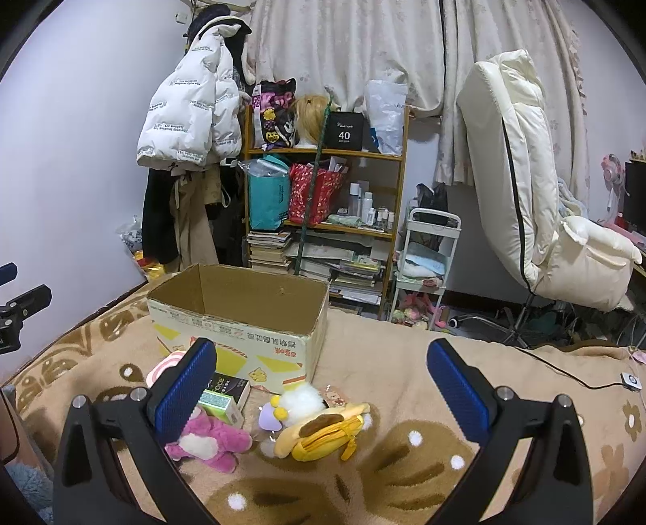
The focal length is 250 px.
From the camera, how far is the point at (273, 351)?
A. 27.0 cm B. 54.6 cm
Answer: A
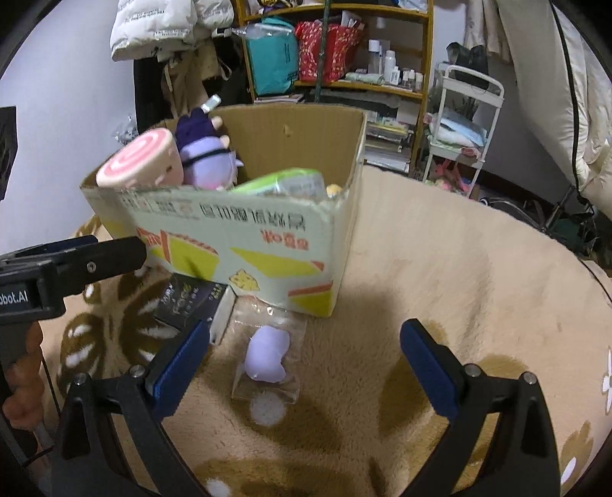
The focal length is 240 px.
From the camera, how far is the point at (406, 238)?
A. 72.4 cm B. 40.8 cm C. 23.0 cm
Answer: C
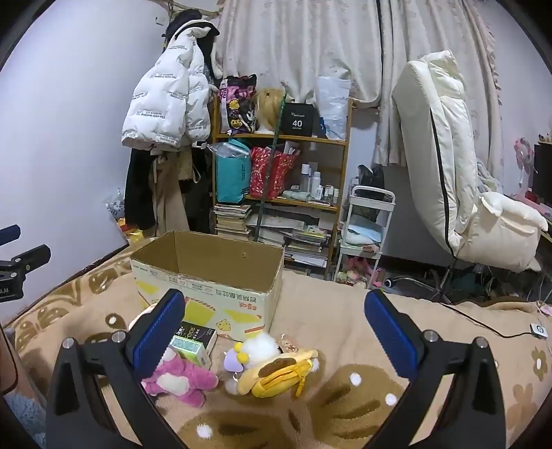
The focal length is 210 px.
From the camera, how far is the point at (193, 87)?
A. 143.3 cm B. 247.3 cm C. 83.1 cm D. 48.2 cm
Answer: C
